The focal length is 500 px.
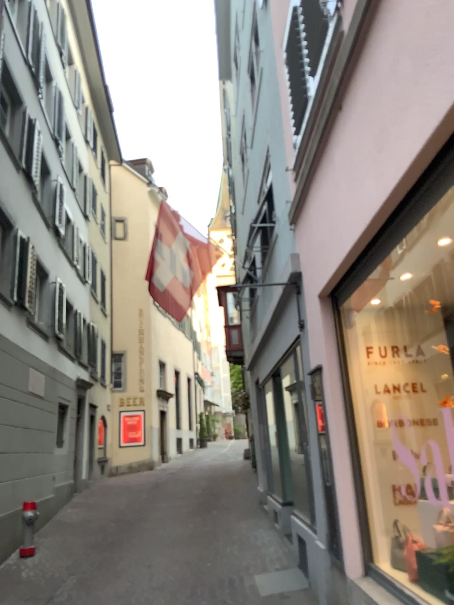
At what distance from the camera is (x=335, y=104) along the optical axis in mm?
3320

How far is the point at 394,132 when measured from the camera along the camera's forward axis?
2.37 m

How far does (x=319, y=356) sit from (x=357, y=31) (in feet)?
8.00

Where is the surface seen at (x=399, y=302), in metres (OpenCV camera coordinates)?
(1.40, 0.01, 4.04)

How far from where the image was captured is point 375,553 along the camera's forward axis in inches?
146

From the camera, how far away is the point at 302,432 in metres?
4.92

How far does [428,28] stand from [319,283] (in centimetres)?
213

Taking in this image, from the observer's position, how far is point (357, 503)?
3.74 meters

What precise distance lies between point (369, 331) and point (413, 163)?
2.18 m

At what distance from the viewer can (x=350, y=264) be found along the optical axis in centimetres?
344

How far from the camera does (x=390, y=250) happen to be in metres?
2.97

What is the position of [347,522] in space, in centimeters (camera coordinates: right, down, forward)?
(89, 165, 369)

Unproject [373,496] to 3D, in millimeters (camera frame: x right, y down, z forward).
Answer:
(1121, 1505, 3818)

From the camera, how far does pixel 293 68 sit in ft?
13.5

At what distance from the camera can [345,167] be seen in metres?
3.22
